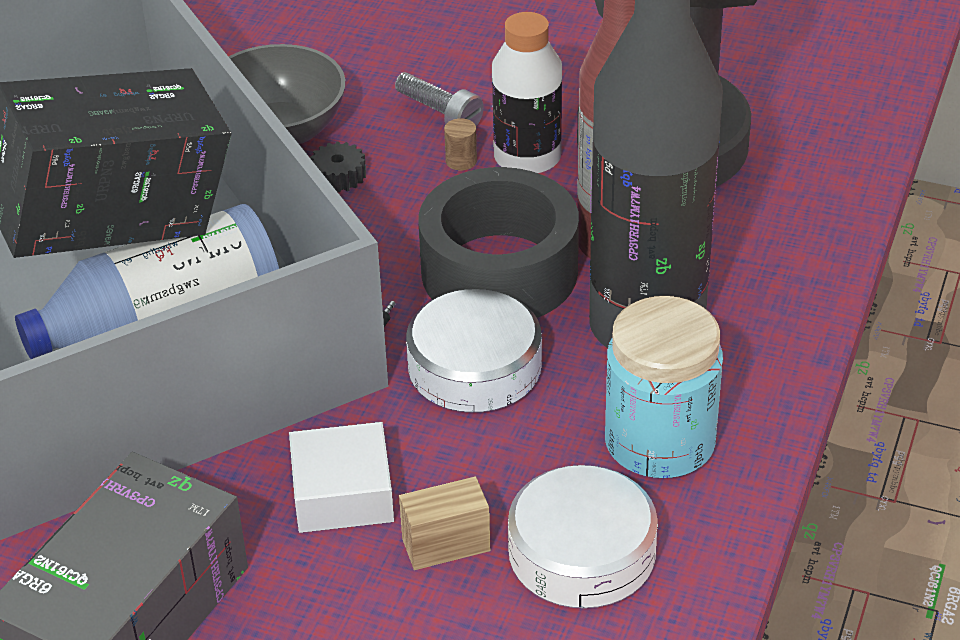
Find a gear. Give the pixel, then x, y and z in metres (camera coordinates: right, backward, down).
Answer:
(341, 165), at (-0.098, -1.391, -0.109)

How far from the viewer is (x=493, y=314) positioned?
1.243 metres

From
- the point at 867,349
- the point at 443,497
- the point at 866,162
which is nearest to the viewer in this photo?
the point at 443,497

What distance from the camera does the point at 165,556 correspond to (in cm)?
106.5

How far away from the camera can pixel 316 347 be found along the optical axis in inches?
47.00

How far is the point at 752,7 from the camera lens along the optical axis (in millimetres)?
1553

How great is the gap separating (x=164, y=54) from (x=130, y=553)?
1.585 ft

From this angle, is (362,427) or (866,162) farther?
(866,162)

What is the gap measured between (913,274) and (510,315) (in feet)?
4.806

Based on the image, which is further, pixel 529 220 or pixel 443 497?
pixel 529 220

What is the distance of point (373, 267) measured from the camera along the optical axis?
117.7 centimetres

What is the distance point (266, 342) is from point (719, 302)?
12.36 inches

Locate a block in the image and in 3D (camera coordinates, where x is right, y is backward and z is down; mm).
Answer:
(445,523), at (-20, -1116, 116)

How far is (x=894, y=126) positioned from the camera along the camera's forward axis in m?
1.435

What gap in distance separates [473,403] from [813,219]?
0.300 meters

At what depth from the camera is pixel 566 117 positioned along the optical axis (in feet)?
4.763

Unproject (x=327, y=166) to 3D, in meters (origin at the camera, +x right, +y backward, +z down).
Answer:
(-0.108, -1.390, -0.109)

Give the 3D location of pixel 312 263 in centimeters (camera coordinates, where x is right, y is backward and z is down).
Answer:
(-9.8, -115.3, -3.3)

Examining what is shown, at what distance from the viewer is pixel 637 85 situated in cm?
112.9
